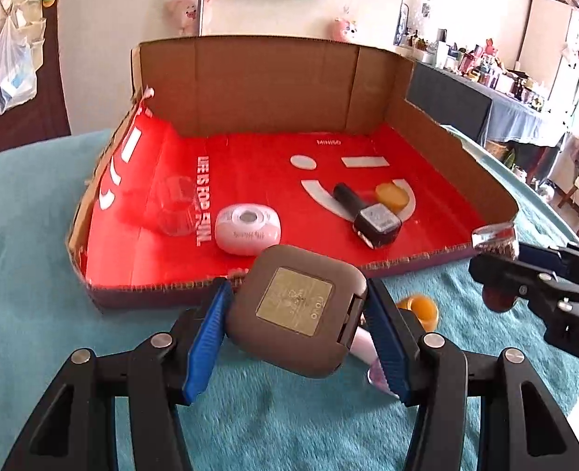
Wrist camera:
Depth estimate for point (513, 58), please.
approx. 148.5 centimetres
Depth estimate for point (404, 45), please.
approx. 131.3 centimetres
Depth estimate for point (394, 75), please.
approx. 35.1 centimetres
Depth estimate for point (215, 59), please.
approx. 29.3 centimetres
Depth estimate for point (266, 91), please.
approx. 33.9 centimetres
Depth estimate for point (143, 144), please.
approx. 27.5 centimetres
